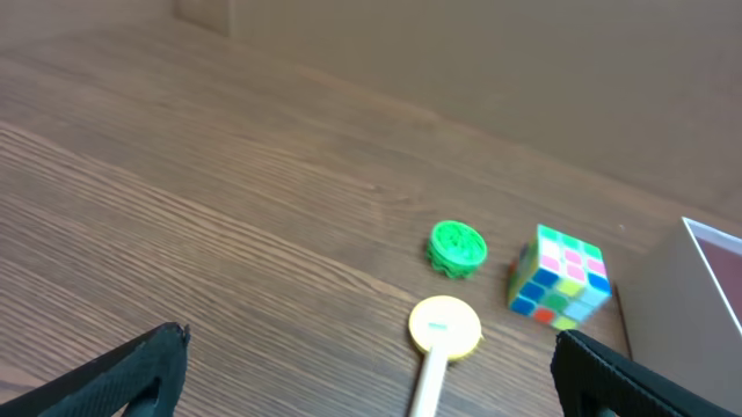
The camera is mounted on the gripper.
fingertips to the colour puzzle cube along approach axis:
0.164 metres
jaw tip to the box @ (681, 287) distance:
0.307 metres
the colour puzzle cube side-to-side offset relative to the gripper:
Right 0.146 metres
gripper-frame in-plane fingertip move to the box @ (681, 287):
Right 0.238 metres, down 0.108 metres
